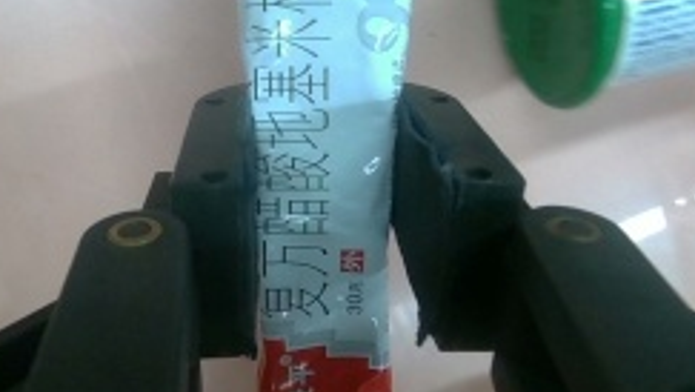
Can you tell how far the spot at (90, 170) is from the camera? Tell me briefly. The distance from the camera to the spot at (90, 170) is 125 mm.
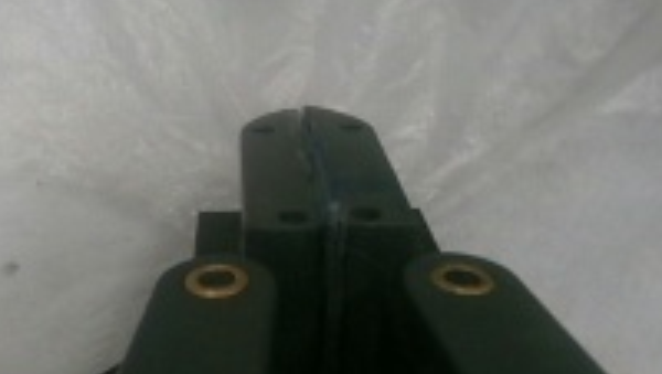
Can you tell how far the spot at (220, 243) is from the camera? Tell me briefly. The distance from the camera to the spot at (220, 243) is 88 mm.
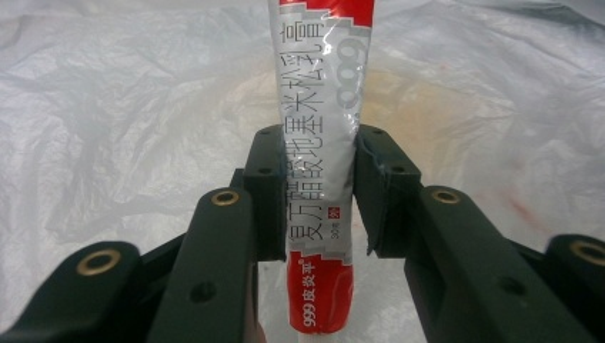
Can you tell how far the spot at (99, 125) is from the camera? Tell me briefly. The distance from the camera to the spot at (99, 125) is 173 mm.
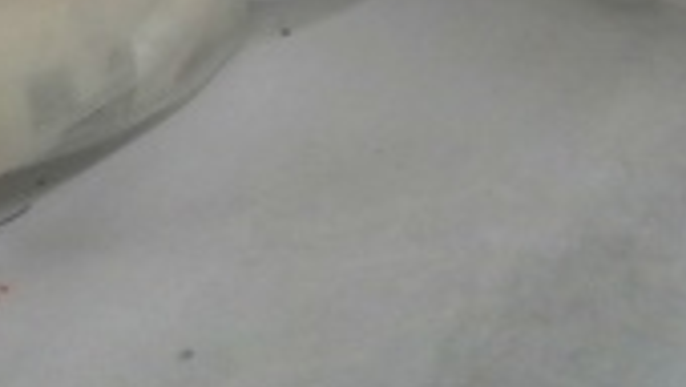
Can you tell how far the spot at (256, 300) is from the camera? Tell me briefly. The distance from the camera to the spot at (256, 300) is 155 mm.
